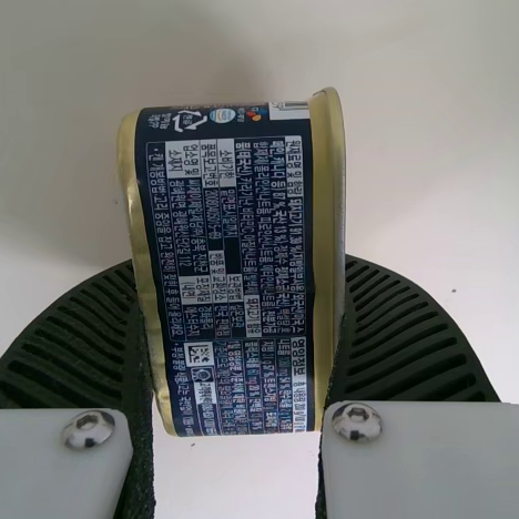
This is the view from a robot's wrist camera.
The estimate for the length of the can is 79 mm.
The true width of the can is 46 mm.
